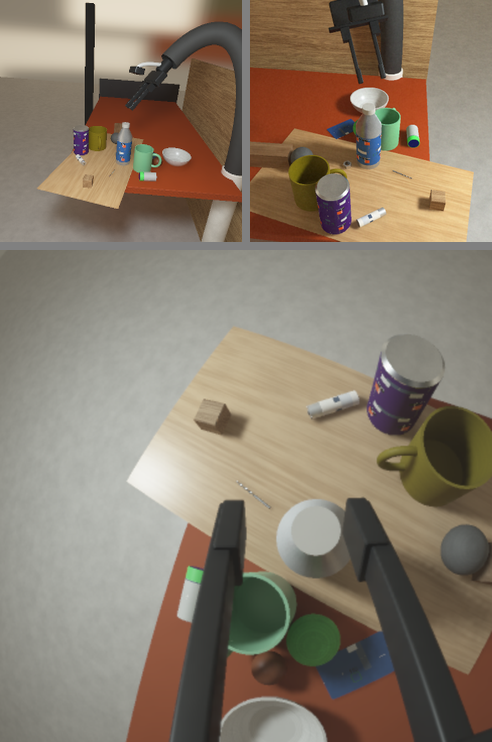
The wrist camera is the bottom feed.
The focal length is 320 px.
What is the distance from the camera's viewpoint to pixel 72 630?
3.531 feet

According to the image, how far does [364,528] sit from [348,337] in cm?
122.0

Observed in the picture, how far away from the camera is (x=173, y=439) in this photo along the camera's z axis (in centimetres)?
42.8

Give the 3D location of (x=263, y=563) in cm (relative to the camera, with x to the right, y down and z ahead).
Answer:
(2.0, 7.7, 36.5)

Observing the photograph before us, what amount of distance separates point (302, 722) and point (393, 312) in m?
1.390

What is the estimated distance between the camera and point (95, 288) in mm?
1544

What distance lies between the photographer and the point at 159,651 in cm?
37.0

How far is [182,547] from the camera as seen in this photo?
1.287 feet

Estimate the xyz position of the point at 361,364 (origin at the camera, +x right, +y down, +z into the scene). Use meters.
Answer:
(0.416, -0.482, 1.054)

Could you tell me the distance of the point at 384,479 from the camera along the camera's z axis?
35.4 cm

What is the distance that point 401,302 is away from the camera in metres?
1.081

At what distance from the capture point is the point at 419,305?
1.061m

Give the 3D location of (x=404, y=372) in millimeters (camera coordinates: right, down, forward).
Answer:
(143, -113, 253)

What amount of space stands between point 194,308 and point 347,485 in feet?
4.284

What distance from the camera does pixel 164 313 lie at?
52.24 inches
